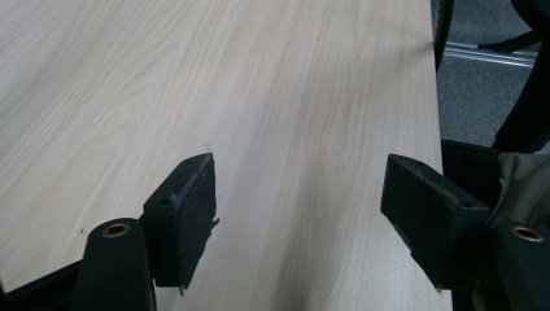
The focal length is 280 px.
<question>How much farther from the camera is the spot at (17,139) than the spot at (313,255)?
[A] 4.7 centimeters
[B] 9.0 centimeters</question>
<answer>A</answer>
<question>Estimate the distance from the camera to the spot at (428,49).
[A] 25.5 centimeters
[B] 50.2 centimeters
[C] 98.8 centimeters</question>
<answer>A</answer>
<question>Quick check: how far is the spot at (313,255) from the spot at (527,17)?
[A] 32.4 centimeters
[B] 22.8 centimeters
[C] 46.0 centimeters
[D] 65.4 centimeters</question>
<answer>A</answer>
<question>depth of the spot at (527,17)
[A] 28.1 centimeters
[B] 53.8 centimeters</question>
<answer>A</answer>
<question>camera to the spot at (188,171) distance pls
[A] 5.2 centimeters
[B] 24.0 centimeters
[C] 8.7 centimeters
[D] 14.4 centimeters</question>
<answer>C</answer>
